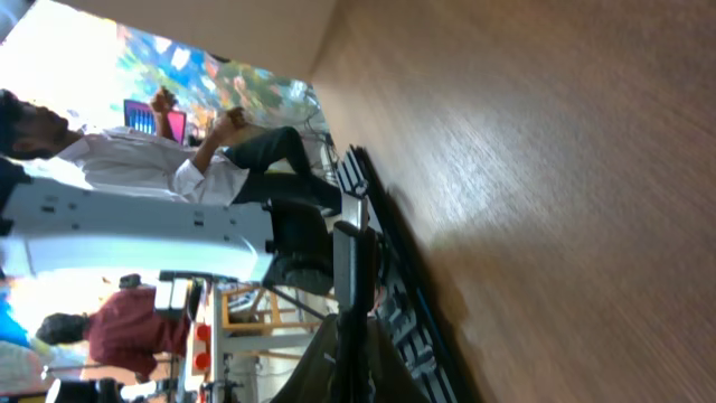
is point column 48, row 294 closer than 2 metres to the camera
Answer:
no
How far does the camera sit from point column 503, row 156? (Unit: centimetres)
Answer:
32.5
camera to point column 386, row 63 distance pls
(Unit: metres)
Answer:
0.529
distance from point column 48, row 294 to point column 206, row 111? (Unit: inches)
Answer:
68.2
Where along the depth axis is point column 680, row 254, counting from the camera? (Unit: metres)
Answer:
0.206
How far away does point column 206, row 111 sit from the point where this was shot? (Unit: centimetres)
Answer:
230.8
